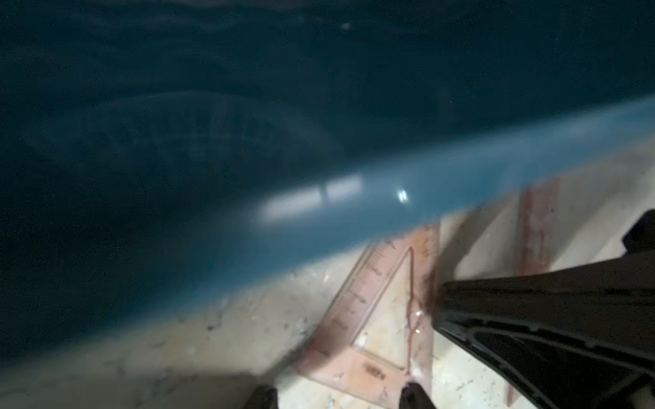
> At what distance from the camera does the spot at pixel <319, 334> appear?
About 10.3 centimetres.
> The spot at pixel <350, 371> — depth?
11.3 centimetres or so.
> Kindly provide the distance between the spot at pixel <363, 401> and the spot at pixel <319, 334>.
It's about 4.0 centimetres.
> Could you estimate how far the spot at pixel <165, 335> is from the camera?
I'd estimate 7.9 centimetres.
> Is the spot at pixel <617, 339> more than 20 centimetres from where the picture was taken? Write 1 for yes and 0 for no.
0
> What's the z-distance of the spot at pixel <439, 267> from the camera?
It's about 12.8 centimetres away.
